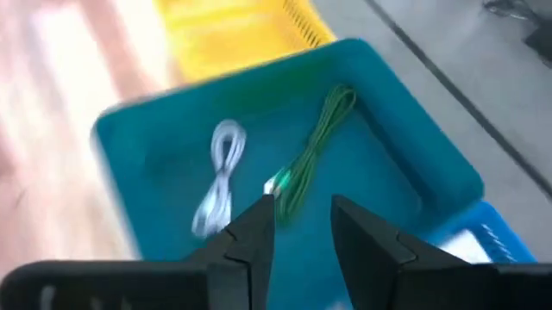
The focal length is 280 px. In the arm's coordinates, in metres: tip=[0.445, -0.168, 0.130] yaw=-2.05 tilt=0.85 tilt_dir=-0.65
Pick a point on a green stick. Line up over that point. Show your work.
Green stick: pixel (312, 153)
Spot straight below the gripper: (259, 255)
Offset right in the image: about 0.050 m
Offset up in the image: about 0.097 m
Image right, in the arm's axes = (cos(yaw), sin(yaw)) = (cos(-2.05), sin(-2.05)) = (-0.461, -0.887)
Image up, in the arm's axes = (-sin(yaw), cos(yaw)) = (0.887, -0.461)
Move = offset right * image right + offset up * image up = 0.050 * (-0.461, -0.887) + 0.097 * (0.887, -0.461) = (0.063, -0.089) m
New position = tip + move = (0.445, -0.168) + (0.063, -0.089) = (0.508, -0.257) m
Distance to move = sqrt(0.063^2 + (-0.089)^2) = 0.109 m
Lined up before moving (within 0.02 m)? 0.109 >= 0.02, so no
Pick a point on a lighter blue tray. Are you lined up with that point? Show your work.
Lighter blue tray: pixel (483, 232)
Spot straight below the gripper: (259, 255)
Offset right in the image: about 0.185 m
Offset up in the image: about 0.016 m
Image right, in the arm's axes = (cos(yaw), sin(yaw)) = (cos(-2.05), sin(-2.05)) = (-0.461, -0.887)
Image up, in the arm's axes = (-sin(yaw), cos(yaw)) = (0.887, -0.461)
Move = offset right * image right + offset up * image up = 0.185 * (-0.461, -0.887) + 0.016 * (0.887, -0.461) = (-0.071, -0.171) m
New position = tip + move = (0.445, -0.168) + (-0.071, -0.171) = (0.374, -0.339) m
Distance to move = sqrt((-0.071)^2 + (-0.171)^2) = 0.185 m
Lined up (within 0.02 m)? 0.185 >= 0.02, so no
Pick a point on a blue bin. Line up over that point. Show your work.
Blue bin: pixel (414, 154)
Spot straight below the gripper: (259, 255)
Offset right in the image: about 0.146 m
Offset up in the image: about 0.093 m
Image right, in the arm's axes = (cos(yaw), sin(yaw)) = (cos(-2.05), sin(-2.05)) = (-0.461, -0.887)
Image up, in the arm's axes = (-sin(yaw), cos(yaw)) = (0.887, -0.461)
Move = offset right * image right + offset up * image up = 0.146 * (-0.461, -0.887) + 0.093 * (0.887, -0.461) = (0.015, -0.172) m
New position = tip + move = (0.445, -0.168) + (0.015, -0.172) = (0.460, -0.340) m
Distance to move = sqrt(0.015^2 + (-0.172)^2) = 0.173 m
Lined up before moving (within 0.02 m)? 0.173 >= 0.02, so no
